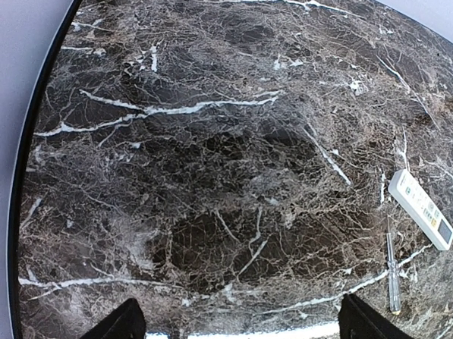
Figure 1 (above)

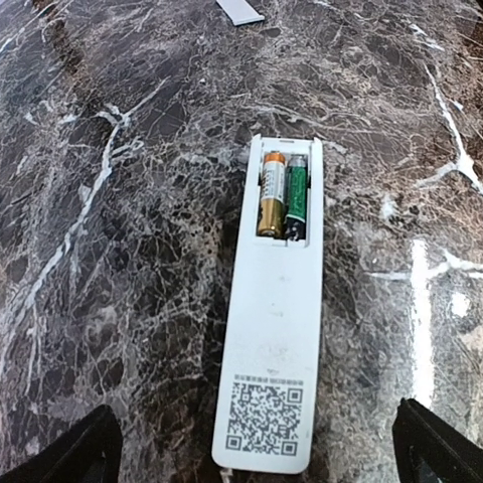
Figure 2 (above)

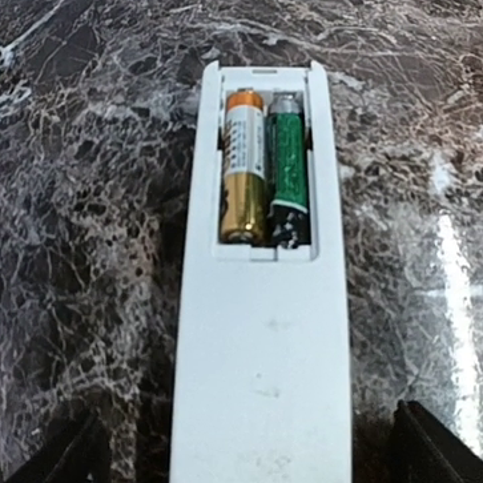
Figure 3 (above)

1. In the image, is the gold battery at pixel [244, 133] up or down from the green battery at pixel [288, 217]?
Up
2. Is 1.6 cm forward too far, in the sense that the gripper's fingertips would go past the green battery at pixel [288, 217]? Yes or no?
No
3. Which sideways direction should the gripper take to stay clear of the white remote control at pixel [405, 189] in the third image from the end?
Left
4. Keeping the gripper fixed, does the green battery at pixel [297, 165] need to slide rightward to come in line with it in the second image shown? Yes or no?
No
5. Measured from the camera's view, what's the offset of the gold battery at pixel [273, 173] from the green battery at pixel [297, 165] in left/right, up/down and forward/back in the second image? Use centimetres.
Left: 1.2 cm, then down: 0.4 cm, then back: 0.2 cm
